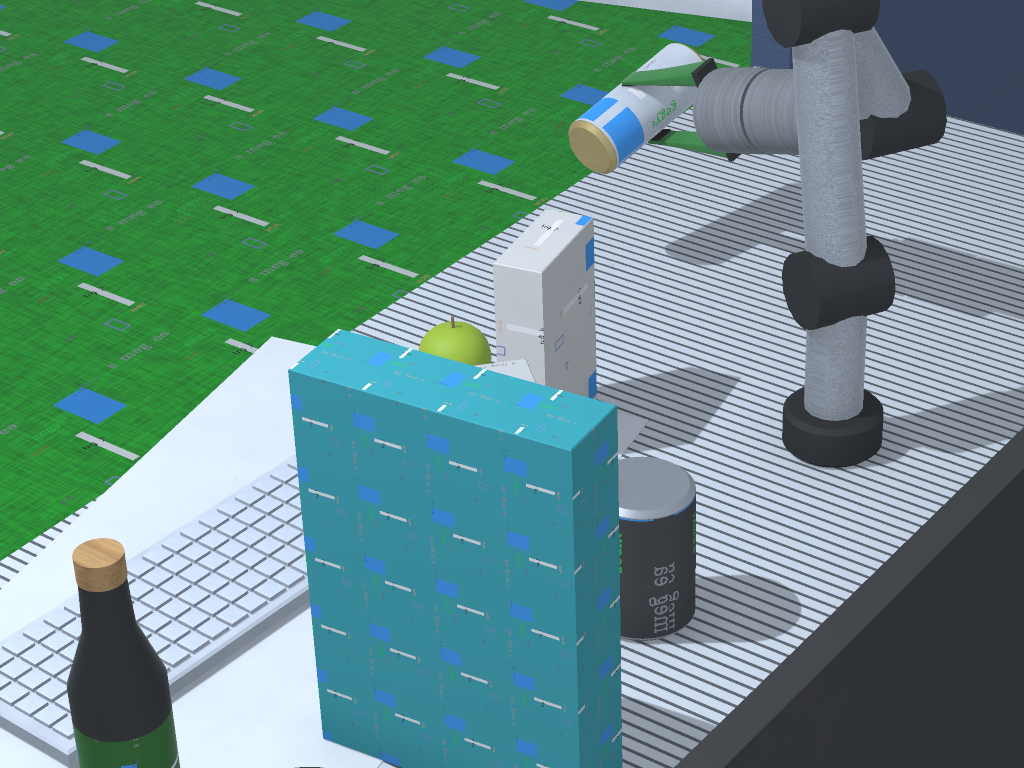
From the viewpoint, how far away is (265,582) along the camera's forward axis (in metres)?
1.76

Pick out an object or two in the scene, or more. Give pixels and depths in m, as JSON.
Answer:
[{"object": "can", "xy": [631, 114], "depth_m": 2.081}]

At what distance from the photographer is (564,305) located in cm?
187.7

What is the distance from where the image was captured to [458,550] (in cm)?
148.9

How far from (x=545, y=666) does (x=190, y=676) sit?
1.016 feet

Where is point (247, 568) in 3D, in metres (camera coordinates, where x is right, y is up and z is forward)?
(-0.190, -0.133, 1.781)

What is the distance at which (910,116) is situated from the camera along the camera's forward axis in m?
1.87

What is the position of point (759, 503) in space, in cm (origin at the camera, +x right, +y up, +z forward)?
(18.6, -9.0, 186.0)

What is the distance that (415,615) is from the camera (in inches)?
60.50

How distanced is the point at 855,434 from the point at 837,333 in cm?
8.4

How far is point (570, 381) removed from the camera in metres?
1.92

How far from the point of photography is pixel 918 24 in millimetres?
3184

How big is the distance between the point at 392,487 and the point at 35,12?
11.755 ft

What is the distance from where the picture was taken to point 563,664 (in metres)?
1.49

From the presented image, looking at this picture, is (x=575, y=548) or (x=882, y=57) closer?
(x=575, y=548)

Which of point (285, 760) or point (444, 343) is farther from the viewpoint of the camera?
point (444, 343)

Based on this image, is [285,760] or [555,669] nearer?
[555,669]

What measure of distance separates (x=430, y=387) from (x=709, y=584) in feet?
1.28
